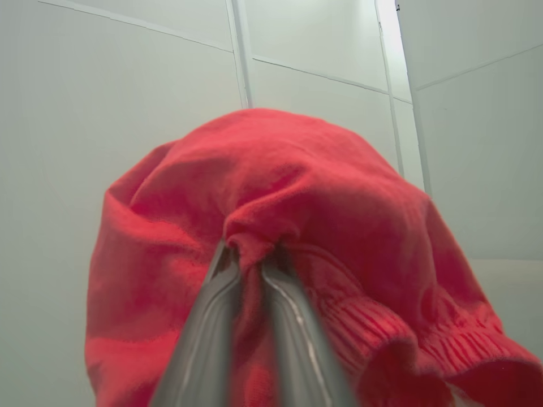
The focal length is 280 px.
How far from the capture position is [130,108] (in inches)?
23.65

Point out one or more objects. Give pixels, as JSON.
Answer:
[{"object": "red garment", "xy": [300, 238]}]

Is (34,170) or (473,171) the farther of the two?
(473,171)

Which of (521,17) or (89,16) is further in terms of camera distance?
(521,17)

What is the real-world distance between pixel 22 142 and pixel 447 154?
1.460 m

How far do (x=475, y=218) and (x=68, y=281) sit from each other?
144.2 cm

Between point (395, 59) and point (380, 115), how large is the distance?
28.1cm

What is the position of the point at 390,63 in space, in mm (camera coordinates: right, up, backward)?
(539, 639, -1260)

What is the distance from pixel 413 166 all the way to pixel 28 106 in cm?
144.9

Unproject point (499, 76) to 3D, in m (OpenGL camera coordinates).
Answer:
(0.874, 0.489, -1.061)

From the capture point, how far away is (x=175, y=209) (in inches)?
3.86

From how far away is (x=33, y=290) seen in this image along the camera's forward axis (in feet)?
1.539

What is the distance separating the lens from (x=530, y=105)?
40.11 inches

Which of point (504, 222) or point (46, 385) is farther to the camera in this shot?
point (504, 222)

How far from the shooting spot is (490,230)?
119.3 cm

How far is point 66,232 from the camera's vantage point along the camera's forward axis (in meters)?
0.510

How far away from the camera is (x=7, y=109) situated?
44.9cm

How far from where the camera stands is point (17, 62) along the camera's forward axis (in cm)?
45.8
